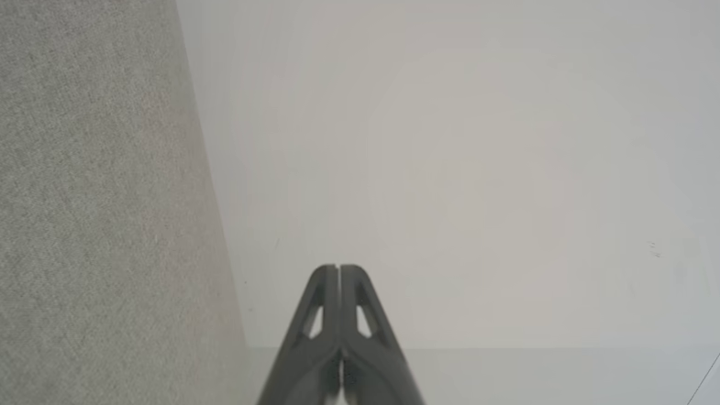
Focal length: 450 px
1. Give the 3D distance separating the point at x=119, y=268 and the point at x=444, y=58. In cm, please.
47.1 centimetres
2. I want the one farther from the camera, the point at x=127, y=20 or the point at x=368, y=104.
the point at x=368, y=104
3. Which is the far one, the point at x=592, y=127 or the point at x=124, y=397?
the point at x=592, y=127
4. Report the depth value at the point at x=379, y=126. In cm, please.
62.5 centimetres
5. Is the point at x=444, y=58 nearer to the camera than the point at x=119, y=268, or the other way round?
the point at x=119, y=268
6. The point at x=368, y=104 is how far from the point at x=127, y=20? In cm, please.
37.8 centimetres
